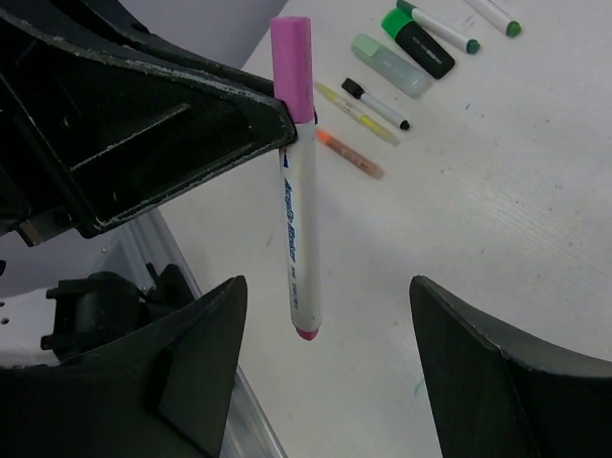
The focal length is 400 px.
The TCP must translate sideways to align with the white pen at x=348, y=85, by 2.0 cm to the right.
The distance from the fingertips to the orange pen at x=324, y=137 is 31.3 cm.
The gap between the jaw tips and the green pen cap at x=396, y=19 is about 35.7 cm.
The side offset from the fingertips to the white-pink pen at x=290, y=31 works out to 1.0 cm to the left.
